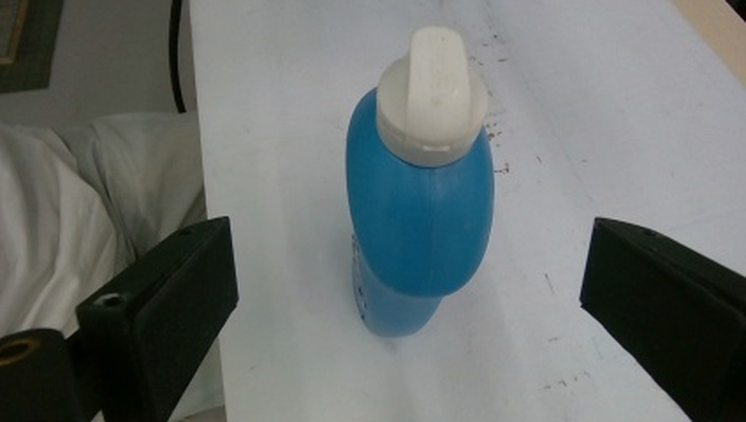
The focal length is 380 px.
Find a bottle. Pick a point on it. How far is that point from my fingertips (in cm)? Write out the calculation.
Where the fingertips would meet: pixel (402, 232), depth ≈ 11.2 cm
Bottle: pixel (421, 178), depth ≈ 11.8 cm
Ahead = object depth - fingertip depth = 11.8 - 11.2 = 0.6 cm
Right of the fingertips ≈ 0.6 cm
Down from the fingertips ≈ -1.6 cm
Total distance = √(ahead² + right² + down²) = √(0.6² + 0.6² + (-1.6)²) = 1.8 cm
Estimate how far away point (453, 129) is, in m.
0.105
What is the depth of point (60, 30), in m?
1.244
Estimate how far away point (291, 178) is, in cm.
31.5
